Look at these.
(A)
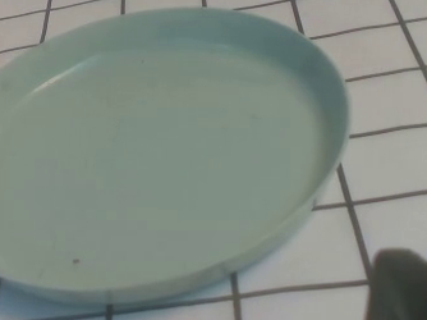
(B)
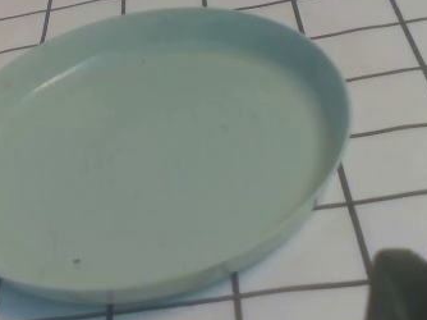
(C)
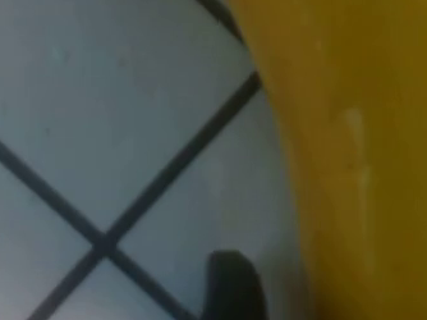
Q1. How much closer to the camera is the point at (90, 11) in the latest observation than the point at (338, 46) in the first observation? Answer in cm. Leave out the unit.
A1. 27.2

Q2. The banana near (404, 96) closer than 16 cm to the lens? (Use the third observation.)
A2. Yes.

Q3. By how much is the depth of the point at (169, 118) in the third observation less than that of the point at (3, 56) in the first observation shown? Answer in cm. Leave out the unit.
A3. 30.6

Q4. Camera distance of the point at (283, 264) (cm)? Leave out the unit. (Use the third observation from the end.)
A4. 28.8

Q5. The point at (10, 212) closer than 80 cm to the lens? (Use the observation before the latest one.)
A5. Yes.

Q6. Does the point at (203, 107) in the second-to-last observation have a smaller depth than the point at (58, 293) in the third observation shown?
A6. No.

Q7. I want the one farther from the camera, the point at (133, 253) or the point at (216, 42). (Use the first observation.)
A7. point at (216, 42)

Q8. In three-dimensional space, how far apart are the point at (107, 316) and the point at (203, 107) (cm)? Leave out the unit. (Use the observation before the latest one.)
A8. 11.9

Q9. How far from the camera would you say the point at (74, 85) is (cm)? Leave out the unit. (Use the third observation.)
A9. 11.5

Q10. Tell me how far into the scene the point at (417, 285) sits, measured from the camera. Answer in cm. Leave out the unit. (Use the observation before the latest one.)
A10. 10.4

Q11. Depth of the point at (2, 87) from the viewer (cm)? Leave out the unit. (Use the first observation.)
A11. 37.5

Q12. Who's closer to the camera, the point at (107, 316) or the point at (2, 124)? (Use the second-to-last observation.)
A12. point at (107, 316)

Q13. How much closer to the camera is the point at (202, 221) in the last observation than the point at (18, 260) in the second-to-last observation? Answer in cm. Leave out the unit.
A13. 18.2

